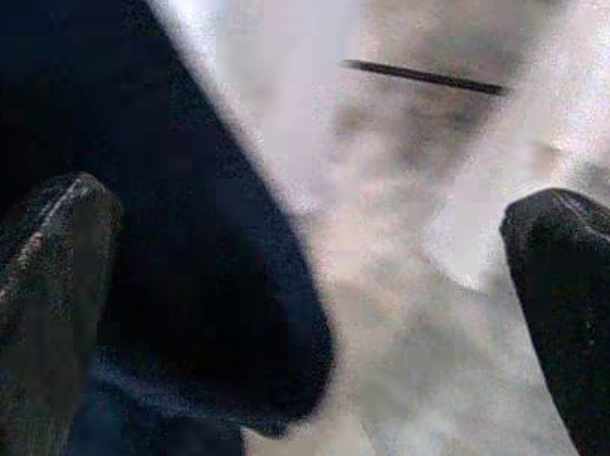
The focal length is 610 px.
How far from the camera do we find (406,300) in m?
0.87

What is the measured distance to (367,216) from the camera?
0.92 m

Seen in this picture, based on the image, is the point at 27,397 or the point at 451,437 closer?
the point at 27,397

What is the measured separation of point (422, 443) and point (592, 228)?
756mm

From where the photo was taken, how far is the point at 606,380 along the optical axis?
0.251 feet

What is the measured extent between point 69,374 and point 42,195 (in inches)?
0.96

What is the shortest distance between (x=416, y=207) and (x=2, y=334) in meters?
0.90

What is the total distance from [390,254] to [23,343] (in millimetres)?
845

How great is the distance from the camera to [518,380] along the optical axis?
0.83m

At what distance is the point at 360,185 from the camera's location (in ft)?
3.10

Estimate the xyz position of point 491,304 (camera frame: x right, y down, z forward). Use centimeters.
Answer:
(26.1, 10.8, 87.7)

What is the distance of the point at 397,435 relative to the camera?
78.2 cm

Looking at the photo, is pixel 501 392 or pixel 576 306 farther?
pixel 501 392

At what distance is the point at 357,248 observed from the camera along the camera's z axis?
2.933ft

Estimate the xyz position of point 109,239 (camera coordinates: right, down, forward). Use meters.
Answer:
(-0.031, 0.002, 0.093)

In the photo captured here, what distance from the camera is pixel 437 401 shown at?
810mm

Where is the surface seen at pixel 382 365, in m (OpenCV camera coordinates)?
(0.102, 0.184, 0.826)

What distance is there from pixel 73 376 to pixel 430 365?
796mm

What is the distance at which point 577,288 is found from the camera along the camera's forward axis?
82mm

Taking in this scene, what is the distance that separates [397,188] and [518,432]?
37.6 cm
